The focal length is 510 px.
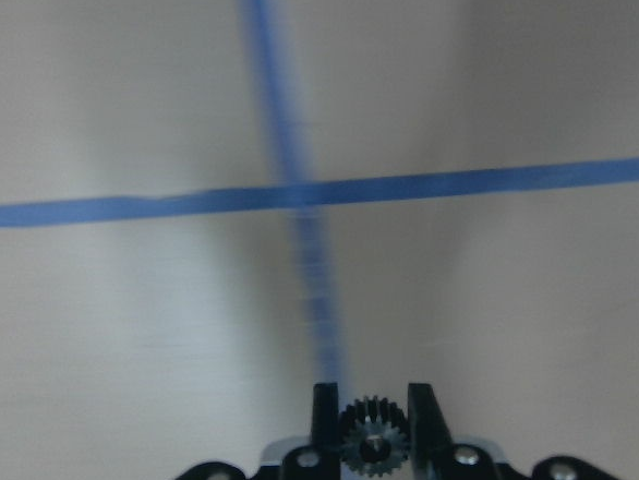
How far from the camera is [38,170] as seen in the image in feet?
0.65

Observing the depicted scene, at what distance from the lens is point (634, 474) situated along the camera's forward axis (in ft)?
0.82

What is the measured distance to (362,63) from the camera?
7.20 inches

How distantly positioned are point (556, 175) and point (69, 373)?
226mm

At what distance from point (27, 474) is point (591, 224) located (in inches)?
11.29

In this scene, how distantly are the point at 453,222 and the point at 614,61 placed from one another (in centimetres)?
8.2

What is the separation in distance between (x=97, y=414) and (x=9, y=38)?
164 mm

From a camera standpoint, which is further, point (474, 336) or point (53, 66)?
point (474, 336)

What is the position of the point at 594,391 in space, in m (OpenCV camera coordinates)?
(0.128, 0.070, 0.232)

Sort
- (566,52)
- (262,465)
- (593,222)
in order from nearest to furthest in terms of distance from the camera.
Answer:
(262,465) → (566,52) → (593,222)

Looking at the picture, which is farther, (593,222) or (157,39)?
(593,222)

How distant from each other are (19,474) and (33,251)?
0.12m

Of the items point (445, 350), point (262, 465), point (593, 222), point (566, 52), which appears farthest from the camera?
point (445, 350)

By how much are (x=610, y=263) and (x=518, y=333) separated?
0.05 metres

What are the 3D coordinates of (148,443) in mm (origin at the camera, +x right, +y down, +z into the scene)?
(-82, 98, 246)

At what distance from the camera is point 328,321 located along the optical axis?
0.724 feet

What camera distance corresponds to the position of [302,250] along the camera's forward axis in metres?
0.21

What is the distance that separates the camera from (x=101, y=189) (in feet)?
0.66

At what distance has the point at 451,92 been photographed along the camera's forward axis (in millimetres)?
186

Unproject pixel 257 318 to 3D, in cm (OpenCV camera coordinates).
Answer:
(-2.7, 3.4, 22.1)

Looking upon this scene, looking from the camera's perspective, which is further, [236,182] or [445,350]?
[445,350]

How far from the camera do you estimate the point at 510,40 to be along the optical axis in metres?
0.18

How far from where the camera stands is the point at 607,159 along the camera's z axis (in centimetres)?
19.4
